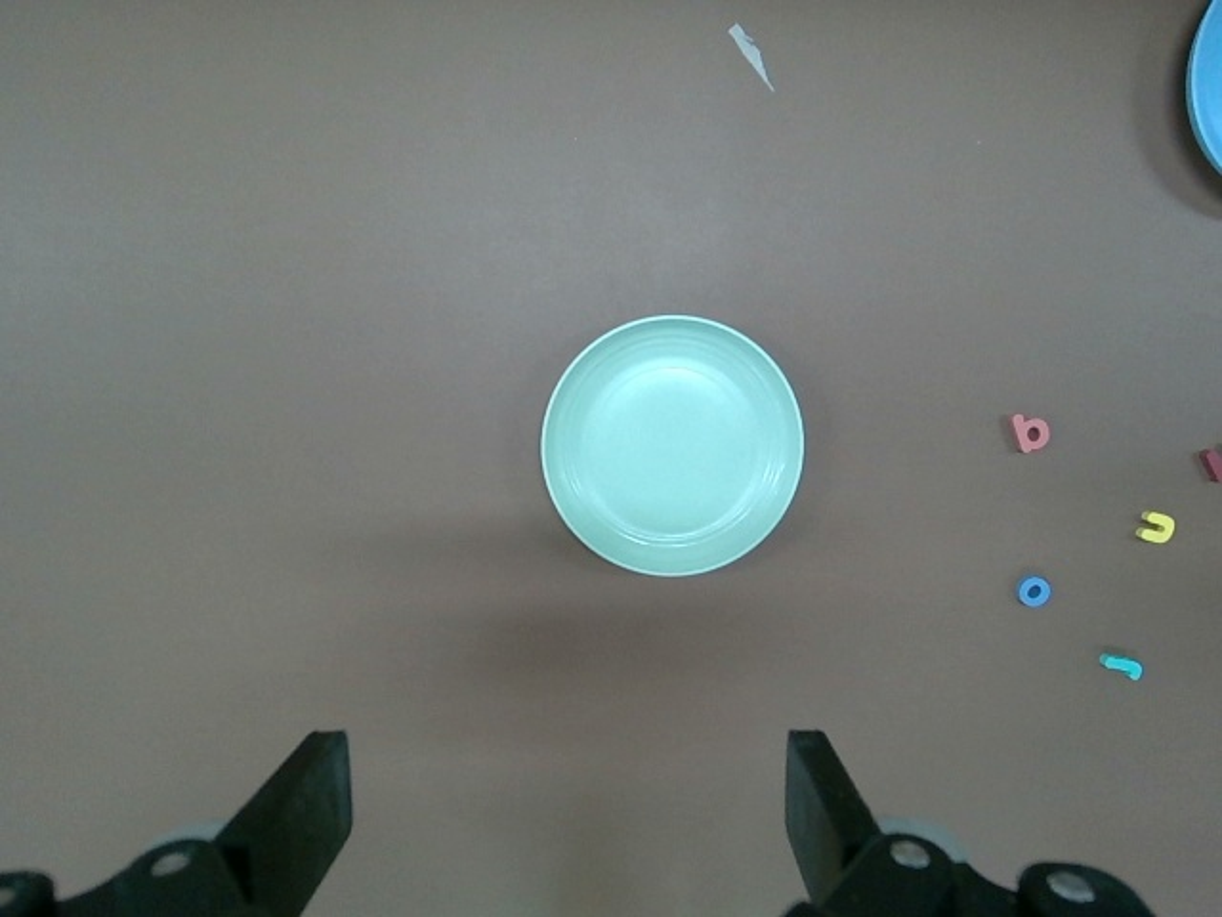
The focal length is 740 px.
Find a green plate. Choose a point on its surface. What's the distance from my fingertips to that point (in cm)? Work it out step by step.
Where the fingertips would meet: at (570, 746), depth ≈ 16.4 cm
Green plate: at (673, 421), depth ≈ 57.4 cm
Forward = object depth - fingertip depth = 57.4 - 16.4 = 41.0 cm
Right of the fingertips ≈ 5.4 cm
Down from the fingertips ≈ -9.8 cm
Straight-line distance = sqrt(forward^2 + right^2 + down^2) = sqrt(41.0^2 + 5.4^2 + (-9.8)^2) = 42.5 cm
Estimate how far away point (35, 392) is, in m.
0.57
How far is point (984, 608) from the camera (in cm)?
60.4
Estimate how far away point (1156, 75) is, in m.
0.55
